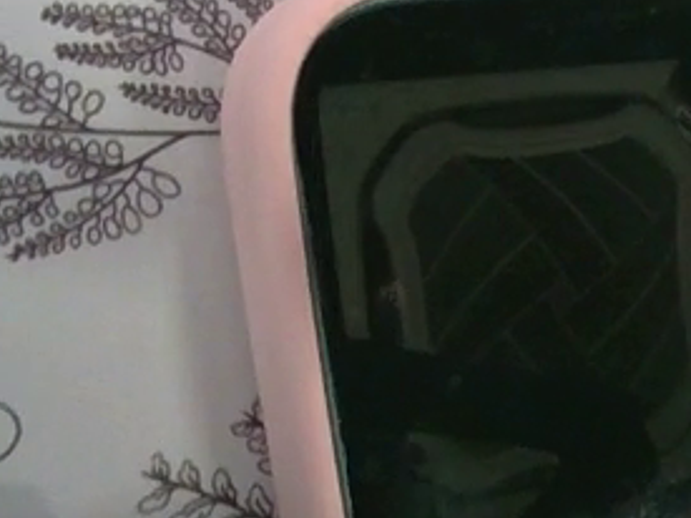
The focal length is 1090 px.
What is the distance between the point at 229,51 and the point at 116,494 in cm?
4.3

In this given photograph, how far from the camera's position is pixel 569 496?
11.0cm

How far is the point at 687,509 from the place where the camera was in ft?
0.377

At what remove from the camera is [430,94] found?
0.100 m

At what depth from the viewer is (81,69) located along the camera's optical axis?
0.338ft

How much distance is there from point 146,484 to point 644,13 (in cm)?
6.6

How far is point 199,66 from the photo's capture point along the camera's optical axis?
4.21 inches

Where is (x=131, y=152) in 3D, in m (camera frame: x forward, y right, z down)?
(0.105, -0.019, -0.010)

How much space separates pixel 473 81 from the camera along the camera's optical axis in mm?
101

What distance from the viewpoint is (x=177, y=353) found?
0.108 m

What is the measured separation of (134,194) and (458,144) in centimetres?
3.0

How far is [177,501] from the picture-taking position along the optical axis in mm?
109

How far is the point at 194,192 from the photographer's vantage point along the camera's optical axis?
10.8 cm

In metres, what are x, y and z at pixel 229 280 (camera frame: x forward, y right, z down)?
(0.109, -0.011, 0.002)

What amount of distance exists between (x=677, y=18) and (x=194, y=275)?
0.055m

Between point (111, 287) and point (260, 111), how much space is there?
0.87 inches

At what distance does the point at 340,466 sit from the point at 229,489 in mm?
15

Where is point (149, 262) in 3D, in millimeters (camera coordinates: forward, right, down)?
(106, -18, 0)
